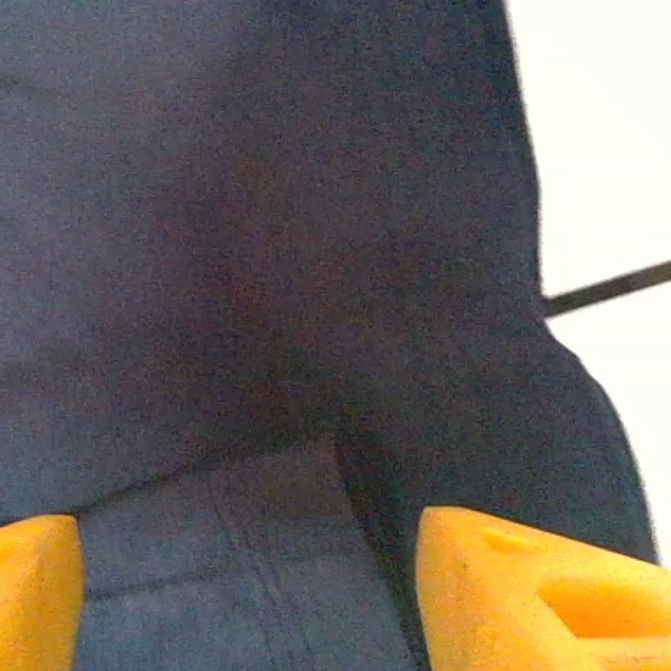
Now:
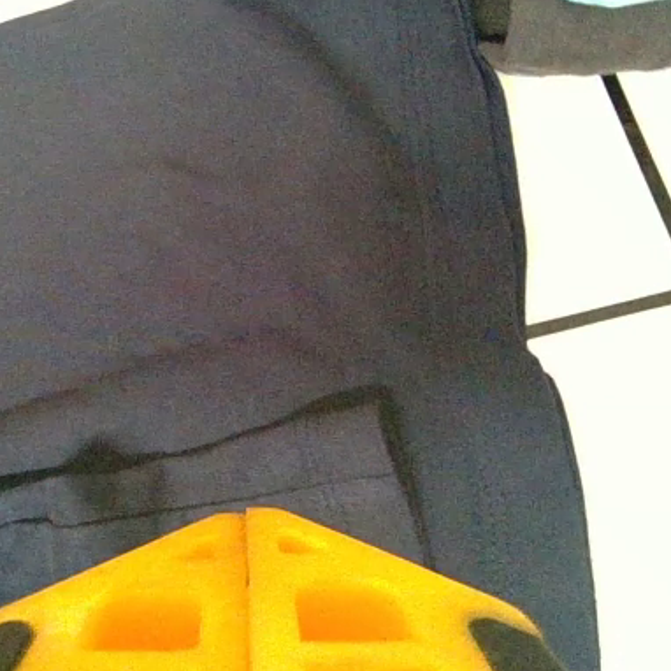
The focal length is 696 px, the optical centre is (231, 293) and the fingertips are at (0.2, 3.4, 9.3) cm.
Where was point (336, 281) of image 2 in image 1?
[262, 250]
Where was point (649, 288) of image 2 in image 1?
out of view
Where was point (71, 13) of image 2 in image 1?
out of view
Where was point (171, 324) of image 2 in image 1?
[20, 327]
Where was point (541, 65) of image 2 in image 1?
out of view
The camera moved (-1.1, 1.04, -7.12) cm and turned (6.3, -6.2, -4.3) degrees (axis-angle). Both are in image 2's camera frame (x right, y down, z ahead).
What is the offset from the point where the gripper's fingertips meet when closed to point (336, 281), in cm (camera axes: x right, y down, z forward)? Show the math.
Same point in image 1: (262, 250)
Lens distortion: small
With the camera's turn undone = (262, 250) rotated by (-6.3, 6.2, 4.3) degrees = (338, 332)
Disparity in y = 332 - 281 = 51 px
Pixels from centre = 332 - 293 = 39 px
Depth = (focal length · move down - pixels from centre · move ahead) / disparity = (696 · 1.04 - 39 · (-7.12)) / 51 = (723.84 - (-277.68)) / 51 = 1001.52 / 51 = 19.6 cm
Right of the camera = (x - centre x) · depth / focal length = (336 - 231) · 19.6 / 696 = 3.0 cm
Down from the camera = (y - centre y) · depth / focal length = (281 - 293) · 19.6 / 696 = -0.3 cm
From the fingertips = (right, down, depth) - fingertips = (3.0, -0.3, 19.6) - (0.2, 3.4, 9.3) = (2.8, -3.7, 10.3) cm
If I closed now, would that point be between the fingertips? no
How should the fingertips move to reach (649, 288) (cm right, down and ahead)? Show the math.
Same point in image 1: out of view, so can't triangulate
Depth by eye ≈ 17.6 cm
Right of the camera = (x - centre x) · depth / focal length = (649 - 231) · 17.6 / 696 = 10.6 cm
Down from the camera = (y - centre y) · depth / focal length = (288 - 293) · 17.6 / 696 = -0.1 cm
From the fingertips = (right, down, depth) - fingertips = (10.6, -0.1, 17.6) - (0.2, 3.4, 9.3) = (10.4, -3.5, 8.3) cm
If I closed now, would that point be between the fingertips? no
